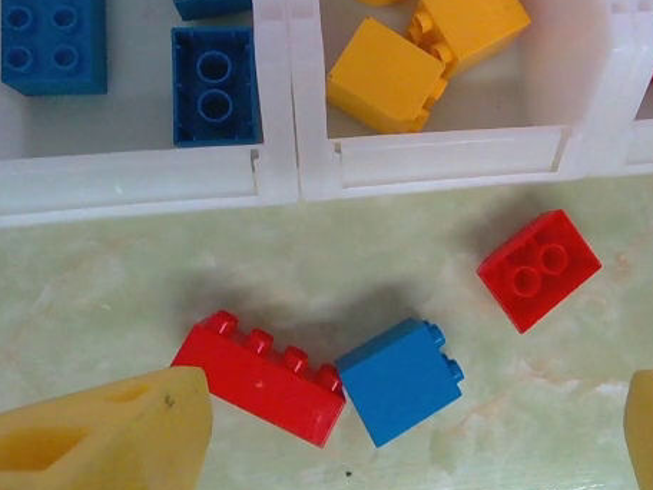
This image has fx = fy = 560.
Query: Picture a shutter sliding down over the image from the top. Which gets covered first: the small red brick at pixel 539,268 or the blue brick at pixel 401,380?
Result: the small red brick
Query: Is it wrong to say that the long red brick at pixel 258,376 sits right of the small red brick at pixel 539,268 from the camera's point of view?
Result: yes
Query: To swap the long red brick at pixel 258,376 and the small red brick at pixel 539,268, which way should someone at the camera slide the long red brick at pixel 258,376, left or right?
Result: right
